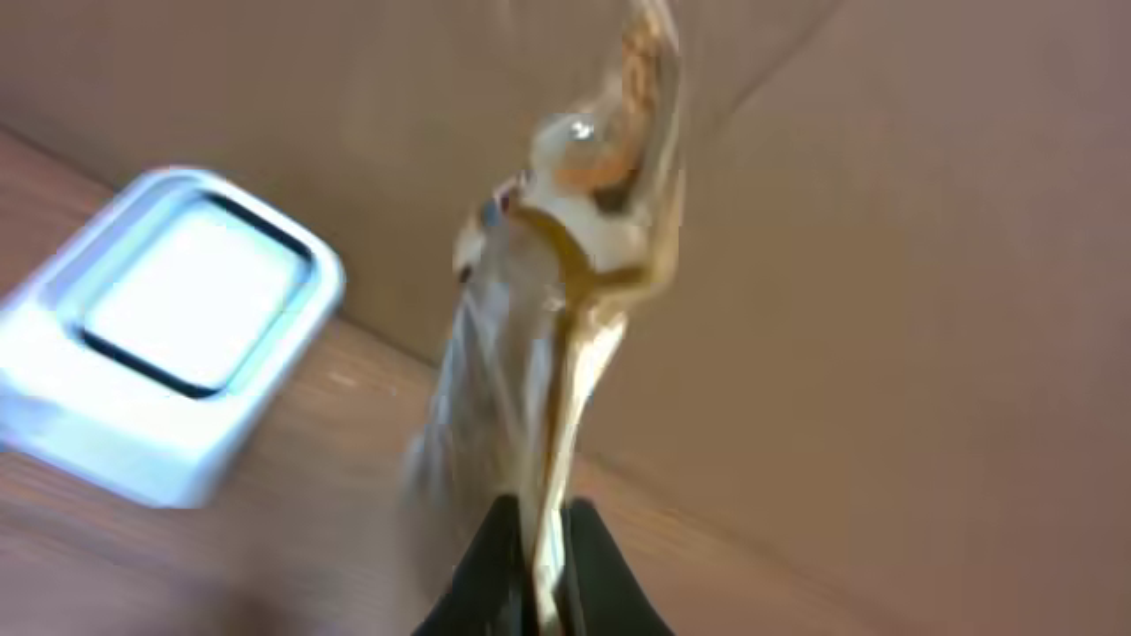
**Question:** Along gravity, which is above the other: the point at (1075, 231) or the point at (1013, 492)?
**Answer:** the point at (1075, 231)

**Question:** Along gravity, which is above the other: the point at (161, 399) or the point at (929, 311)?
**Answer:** the point at (929, 311)

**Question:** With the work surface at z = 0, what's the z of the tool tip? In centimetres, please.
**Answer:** around 23.1 centimetres

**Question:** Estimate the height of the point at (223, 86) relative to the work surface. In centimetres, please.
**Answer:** around 10.8 centimetres

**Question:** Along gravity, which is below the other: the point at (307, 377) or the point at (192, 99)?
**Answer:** the point at (307, 377)

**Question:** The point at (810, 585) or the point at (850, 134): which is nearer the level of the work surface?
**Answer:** the point at (810, 585)

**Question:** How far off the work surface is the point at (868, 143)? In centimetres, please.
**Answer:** around 26.3 centimetres

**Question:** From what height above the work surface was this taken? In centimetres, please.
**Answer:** around 31.3 centimetres

